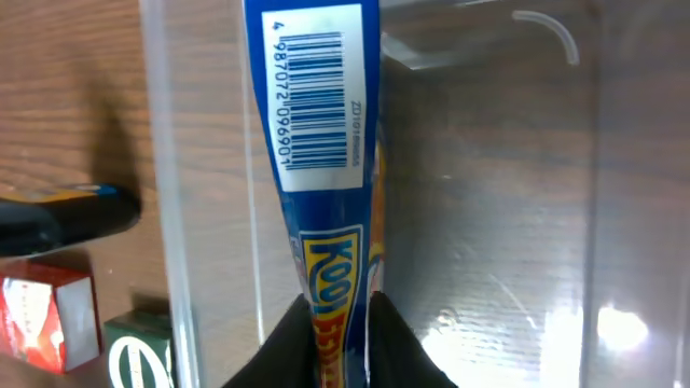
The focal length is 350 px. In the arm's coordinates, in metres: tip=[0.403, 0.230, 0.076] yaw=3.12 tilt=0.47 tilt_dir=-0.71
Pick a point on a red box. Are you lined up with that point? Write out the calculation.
Red box: pixel (49, 327)
Going straight down, the gripper lands at: (406, 241)
Gap right in the image ≈ -0.249 m
Gap up in the image ≈ -0.082 m
Image right, in the arm's axes = (cos(yaw), sin(yaw)) = (cos(3.12), sin(3.12)) = (-1.000, 0.022)
Image up, in the arm's axes = (-sin(yaw), cos(yaw)) = (-0.022, -1.000)
Move = gap right × image right + gap up × image up = -0.249 × (-1.000, 0.022) + (-0.082) × (-0.022, -1.000) = (0.251, 0.077) m
Target = tip + move = (0.403, 0.230) + (0.251, 0.077) = (0.654, 0.307) m
Distance to move = √(0.251² + 0.077²) = 0.263 m
Lined up (within 0.02 m)? 0.263 ≥ 0.02, so no
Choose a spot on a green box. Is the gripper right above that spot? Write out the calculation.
Green box: pixel (140, 330)
Going straight down, the gripper lands at: (406, 241)
Gap right in the image ≈ -0.172 m
Gap up in the image ≈ -0.076 m
Image right, in the arm's axes = (cos(yaw), sin(yaw)) = (cos(3.12), sin(3.12)) = (-1.000, 0.022)
Image up, in the arm's axes = (-sin(yaw), cos(yaw)) = (-0.022, -1.000)
Move = gap right × image right + gap up × image up = -0.172 × (-1.000, 0.022) + (-0.076) × (-0.022, -1.000) = (0.174, 0.072) m
Target = tip + move = (0.403, 0.230) + (0.174, 0.072) = (0.577, 0.302) m
Distance to move = √(0.174² + 0.072²) = 0.188 m
Lined up (within 0.02 m)? 0.188 ≥ 0.02, so no
